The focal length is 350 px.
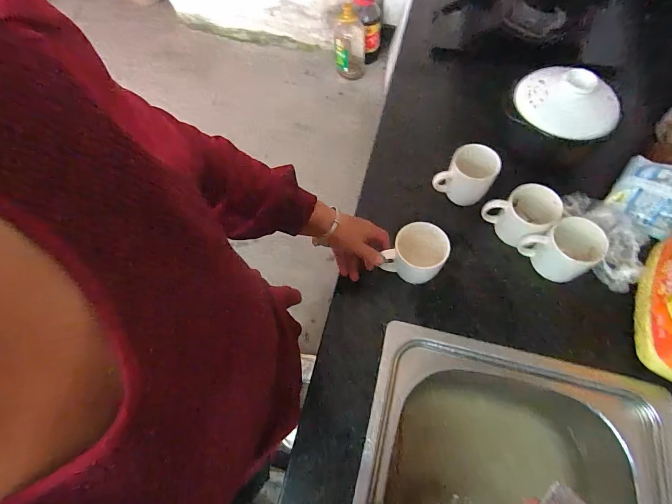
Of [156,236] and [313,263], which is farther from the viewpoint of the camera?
[313,263]

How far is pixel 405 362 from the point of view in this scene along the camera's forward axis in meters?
0.529

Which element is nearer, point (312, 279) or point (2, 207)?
point (2, 207)

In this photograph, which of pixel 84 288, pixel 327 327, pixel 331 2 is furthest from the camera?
pixel 331 2

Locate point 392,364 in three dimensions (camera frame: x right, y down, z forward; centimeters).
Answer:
(8.6, 17.0, 52.6)

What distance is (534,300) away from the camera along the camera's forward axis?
0.549m

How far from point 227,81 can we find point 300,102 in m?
0.489

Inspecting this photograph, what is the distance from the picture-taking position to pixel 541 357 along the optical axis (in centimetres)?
50.6

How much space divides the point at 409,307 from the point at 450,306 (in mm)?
65

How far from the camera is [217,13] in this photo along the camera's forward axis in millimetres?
1972

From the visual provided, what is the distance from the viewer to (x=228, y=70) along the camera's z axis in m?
2.012

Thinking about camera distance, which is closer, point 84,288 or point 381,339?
point 84,288

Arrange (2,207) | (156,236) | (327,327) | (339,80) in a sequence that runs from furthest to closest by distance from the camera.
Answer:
(339,80) → (327,327) → (156,236) → (2,207)

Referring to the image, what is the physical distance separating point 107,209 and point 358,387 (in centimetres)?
43.0

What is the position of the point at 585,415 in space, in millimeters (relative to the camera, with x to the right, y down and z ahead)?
(391, 255, 543)

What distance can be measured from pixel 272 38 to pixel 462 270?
6.507 feet

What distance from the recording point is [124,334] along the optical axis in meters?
0.183

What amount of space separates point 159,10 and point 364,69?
4.613 feet

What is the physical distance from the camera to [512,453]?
561 millimetres

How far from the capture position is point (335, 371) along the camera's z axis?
529 millimetres

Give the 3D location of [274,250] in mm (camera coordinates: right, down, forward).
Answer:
(-253, -7, 1423)

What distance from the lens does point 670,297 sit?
45.3 cm

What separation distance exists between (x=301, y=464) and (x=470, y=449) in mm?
304
